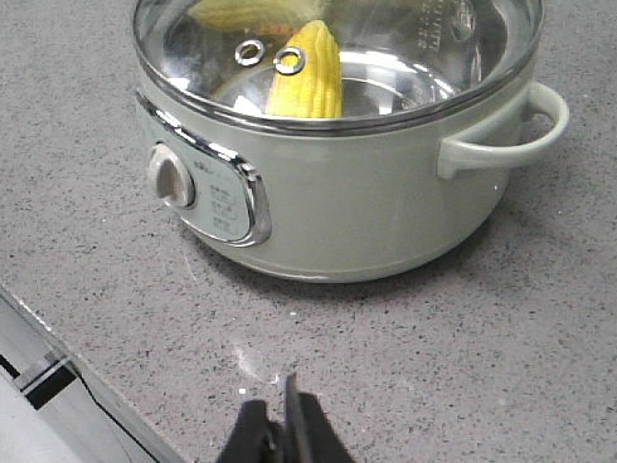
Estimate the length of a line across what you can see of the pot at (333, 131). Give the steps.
True size ~ 22.5 cm
Edges: (146, 135), (559, 135)
Apparent size = 559 - 146 = 413 px
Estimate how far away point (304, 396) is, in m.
0.11
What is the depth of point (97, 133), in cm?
54.0
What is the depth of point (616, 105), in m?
0.51
